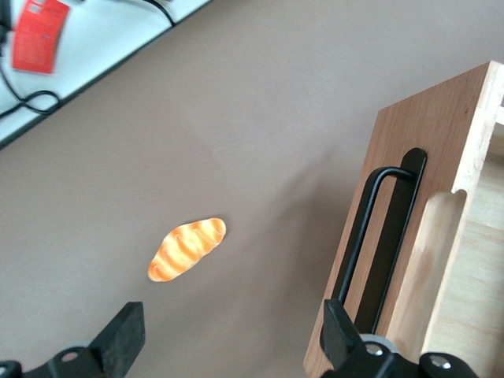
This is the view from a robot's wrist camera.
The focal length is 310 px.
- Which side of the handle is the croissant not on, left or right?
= right
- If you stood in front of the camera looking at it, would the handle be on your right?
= no
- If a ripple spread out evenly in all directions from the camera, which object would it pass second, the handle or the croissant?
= the croissant
